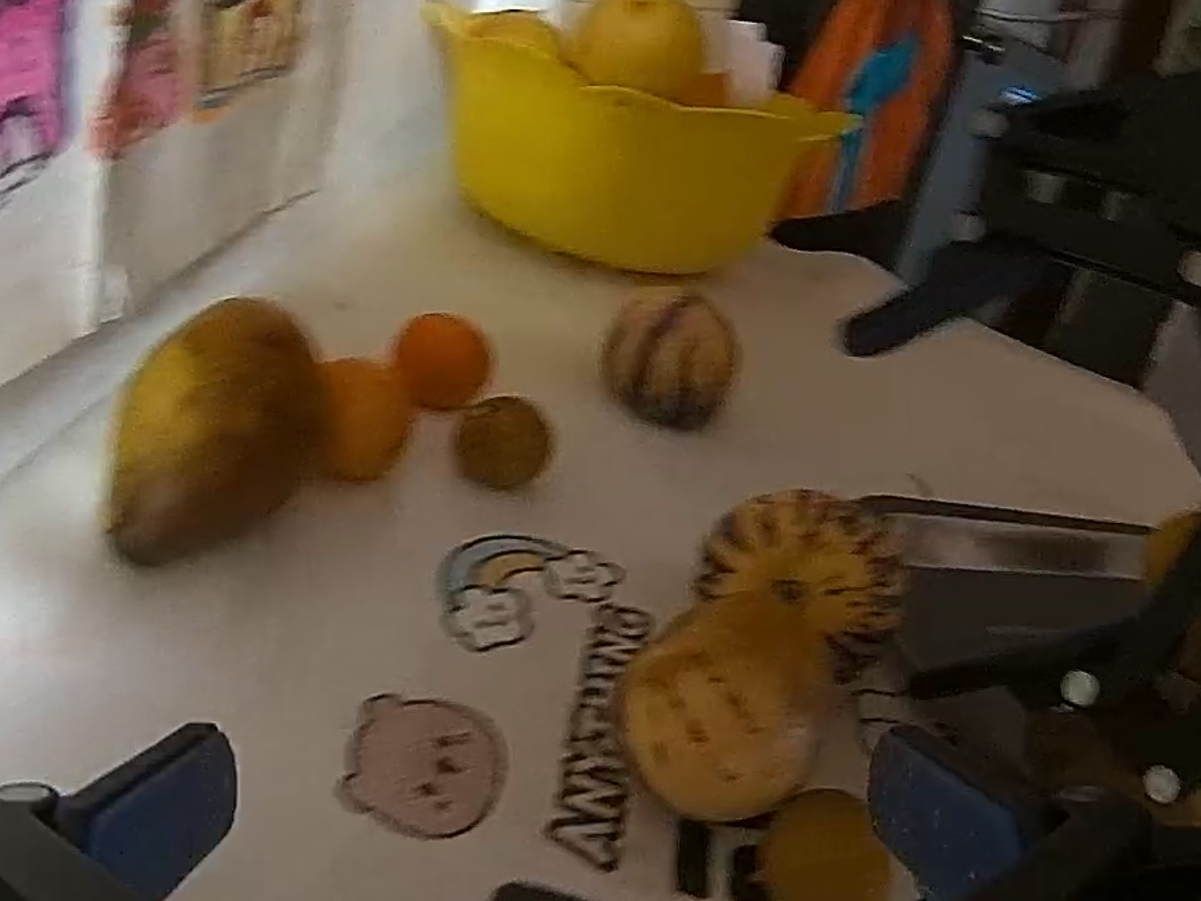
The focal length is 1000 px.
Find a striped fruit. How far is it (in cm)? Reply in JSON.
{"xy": [673, 346], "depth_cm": 33.7}
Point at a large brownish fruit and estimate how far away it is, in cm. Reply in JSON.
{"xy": [225, 406], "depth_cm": 21.6}
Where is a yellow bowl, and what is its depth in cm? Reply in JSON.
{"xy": [613, 177], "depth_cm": 41.5}
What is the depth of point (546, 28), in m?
0.424
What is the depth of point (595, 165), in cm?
41.2
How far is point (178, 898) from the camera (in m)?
0.153
